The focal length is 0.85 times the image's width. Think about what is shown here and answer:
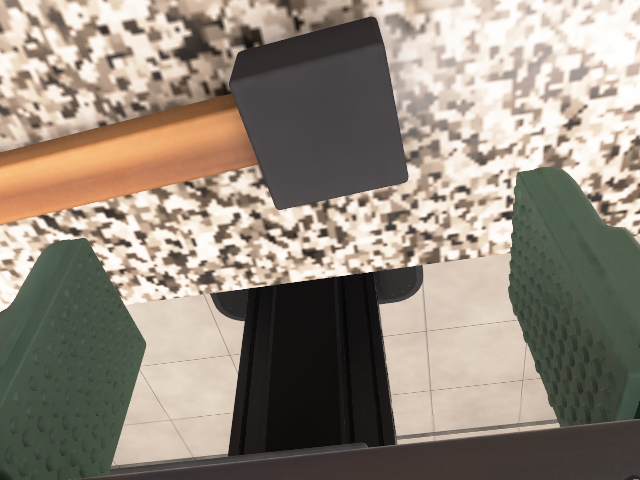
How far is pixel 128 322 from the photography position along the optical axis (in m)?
0.137

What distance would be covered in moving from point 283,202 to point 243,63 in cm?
5.0

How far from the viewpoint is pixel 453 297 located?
60.85 inches

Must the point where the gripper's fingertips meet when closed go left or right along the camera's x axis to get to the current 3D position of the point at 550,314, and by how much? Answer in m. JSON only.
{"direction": "right", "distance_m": 0.047}

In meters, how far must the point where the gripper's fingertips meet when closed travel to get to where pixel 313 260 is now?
0.124

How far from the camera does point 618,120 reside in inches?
8.34

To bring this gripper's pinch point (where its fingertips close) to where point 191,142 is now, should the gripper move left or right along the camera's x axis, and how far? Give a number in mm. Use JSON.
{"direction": "left", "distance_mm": 44}

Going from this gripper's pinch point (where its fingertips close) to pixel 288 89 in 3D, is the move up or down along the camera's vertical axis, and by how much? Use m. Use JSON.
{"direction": "up", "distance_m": 0.054}

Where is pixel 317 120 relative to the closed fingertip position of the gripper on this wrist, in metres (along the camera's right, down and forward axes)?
(0.002, -0.046, 0.048)

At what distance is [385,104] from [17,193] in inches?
5.65

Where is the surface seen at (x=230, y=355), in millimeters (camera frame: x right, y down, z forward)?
(-276, 356, 1693)

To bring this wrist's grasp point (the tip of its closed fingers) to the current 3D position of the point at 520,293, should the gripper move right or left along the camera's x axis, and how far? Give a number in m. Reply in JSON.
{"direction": "right", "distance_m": 0.049}

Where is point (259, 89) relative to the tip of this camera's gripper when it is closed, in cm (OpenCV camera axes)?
(-1.6, -5.4, 4.2)

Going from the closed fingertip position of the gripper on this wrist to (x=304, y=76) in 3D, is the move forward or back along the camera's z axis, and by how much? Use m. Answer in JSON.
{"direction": "forward", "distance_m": 0.039}

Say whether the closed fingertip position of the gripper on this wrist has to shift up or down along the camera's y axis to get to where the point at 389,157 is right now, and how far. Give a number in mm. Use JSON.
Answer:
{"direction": "up", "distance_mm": 35}

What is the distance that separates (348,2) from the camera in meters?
0.183

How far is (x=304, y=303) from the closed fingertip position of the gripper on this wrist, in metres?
0.921

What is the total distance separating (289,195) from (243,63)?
48 mm

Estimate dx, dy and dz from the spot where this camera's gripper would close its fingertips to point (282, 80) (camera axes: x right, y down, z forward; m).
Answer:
(-0.009, -0.056, 0.040)

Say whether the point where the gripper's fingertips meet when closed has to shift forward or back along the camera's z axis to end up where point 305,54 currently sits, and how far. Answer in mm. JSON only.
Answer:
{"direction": "forward", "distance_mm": 42}
